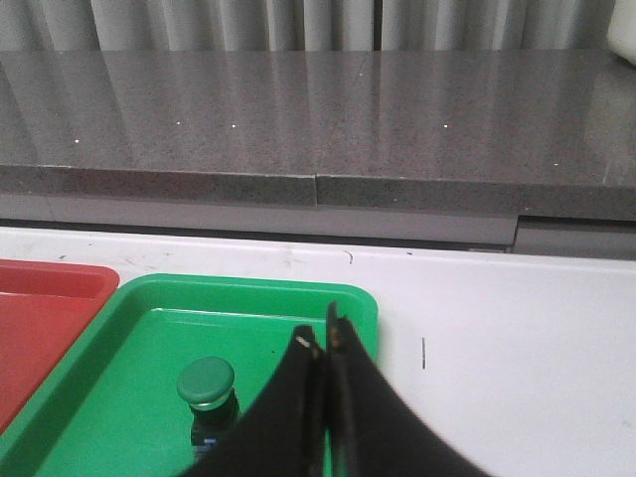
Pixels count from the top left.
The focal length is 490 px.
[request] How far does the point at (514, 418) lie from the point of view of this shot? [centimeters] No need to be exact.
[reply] Around 38 centimeters.
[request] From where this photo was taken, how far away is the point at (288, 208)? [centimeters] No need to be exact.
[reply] Around 58 centimeters.
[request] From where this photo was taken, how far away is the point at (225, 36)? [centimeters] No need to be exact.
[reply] Around 112 centimeters.
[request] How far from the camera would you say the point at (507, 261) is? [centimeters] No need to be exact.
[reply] Around 55 centimeters.
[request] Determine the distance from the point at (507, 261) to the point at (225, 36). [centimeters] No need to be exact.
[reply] Around 85 centimeters.
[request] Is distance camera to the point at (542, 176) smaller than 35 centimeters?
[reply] No.
